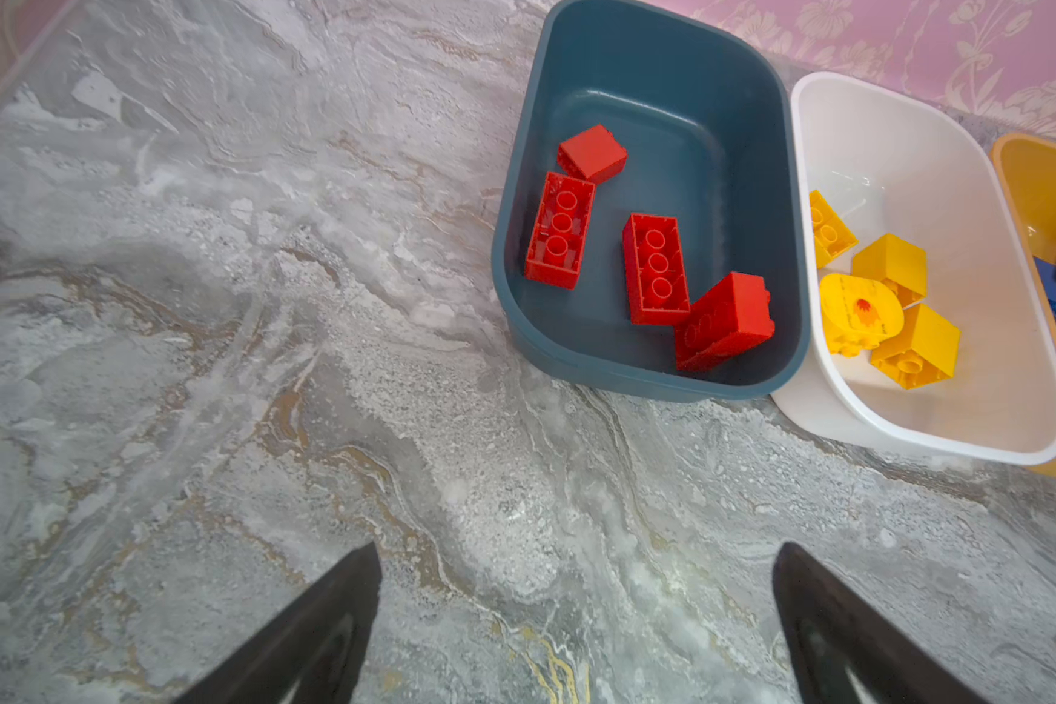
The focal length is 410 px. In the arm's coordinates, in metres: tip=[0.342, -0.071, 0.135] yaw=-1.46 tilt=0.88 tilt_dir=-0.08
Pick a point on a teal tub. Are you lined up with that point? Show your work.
Teal tub: pixel (660, 103)
Spot straight below the gripper: (518, 541)
Error right in the image: about 0.096 m
Error up in the image: about 0.289 m
Image right, in the arm's axes = (cos(yaw), sin(yaw)) = (cos(-1.46), sin(-1.46)) = (0.111, -0.994)
Image up, in the arm's axes = (-sin(yaw), cos(yaw)) = (0.994, 0.111)
Move = error right * image right + error up * image up = 0.096 * (0.111, -0.994) + 0.289 * (0.994, 0.111) = (0.298, -0.063) m
Goal = tip + move = (0.342, -0.071) + (0.298, -0.063) = (0.640, -0.134) m
Length of the move = sqrt(0.298^2 + (-0.063)^2) = 0.305 m
Lined up (within 0.02 m)? 0.305 >= 0.02, so no
